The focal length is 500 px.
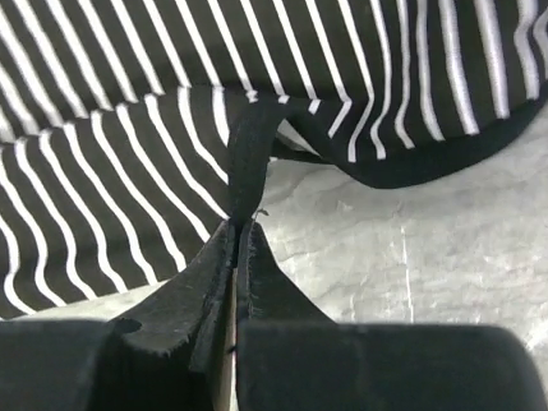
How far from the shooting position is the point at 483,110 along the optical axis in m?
0.164

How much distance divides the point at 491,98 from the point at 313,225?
74 millimetres

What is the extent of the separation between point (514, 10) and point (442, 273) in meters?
0.098

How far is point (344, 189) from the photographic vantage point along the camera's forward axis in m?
0.182

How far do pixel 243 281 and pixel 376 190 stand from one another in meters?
0.097

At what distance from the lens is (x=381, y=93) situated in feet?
0.537

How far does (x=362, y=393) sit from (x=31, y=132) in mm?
171

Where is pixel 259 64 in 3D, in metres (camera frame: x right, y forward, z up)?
(-0.005, 0.160, 0.046)

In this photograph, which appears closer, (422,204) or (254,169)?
(254,169)

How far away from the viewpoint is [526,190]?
183mm

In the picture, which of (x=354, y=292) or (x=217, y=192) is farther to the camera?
(x=354, y=292)

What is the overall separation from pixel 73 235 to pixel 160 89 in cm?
6.6

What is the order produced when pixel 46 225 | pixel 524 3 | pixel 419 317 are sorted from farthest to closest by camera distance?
pixel 419 317 → pixel 46 225 → pixel 524 3

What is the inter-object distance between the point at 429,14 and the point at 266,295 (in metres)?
0.109

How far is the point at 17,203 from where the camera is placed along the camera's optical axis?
0.180m

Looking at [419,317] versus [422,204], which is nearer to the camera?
[422,204]

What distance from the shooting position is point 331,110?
0.164m

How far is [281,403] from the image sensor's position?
0.103 ft

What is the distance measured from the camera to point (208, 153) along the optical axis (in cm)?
16.7

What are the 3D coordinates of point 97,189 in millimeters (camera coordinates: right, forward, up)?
(-63, 177, 6)

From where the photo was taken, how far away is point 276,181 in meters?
0.181

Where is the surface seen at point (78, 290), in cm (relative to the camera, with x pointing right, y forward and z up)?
(-7.7, 19.7, -3.3)

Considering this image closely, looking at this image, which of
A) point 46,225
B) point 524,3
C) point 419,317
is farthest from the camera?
point 419,317
